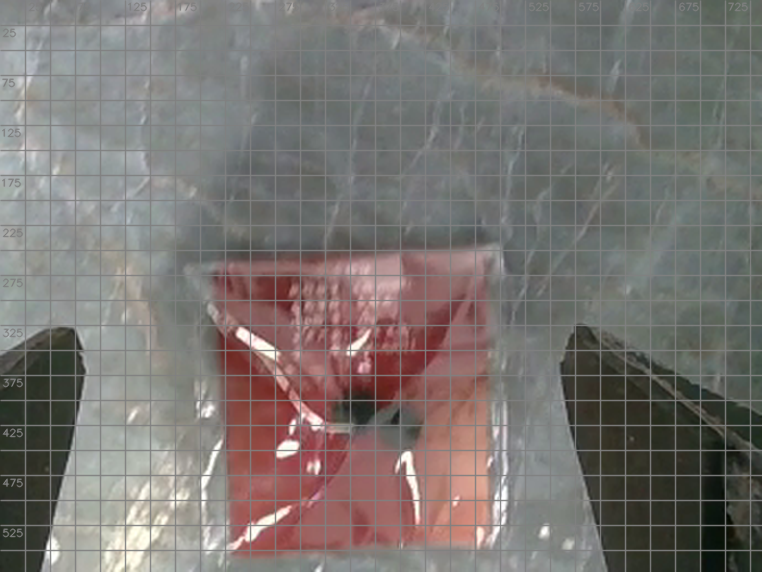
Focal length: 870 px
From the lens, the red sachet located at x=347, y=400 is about 193 millimeters away.
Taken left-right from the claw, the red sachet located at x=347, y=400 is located 6 millimeters right.
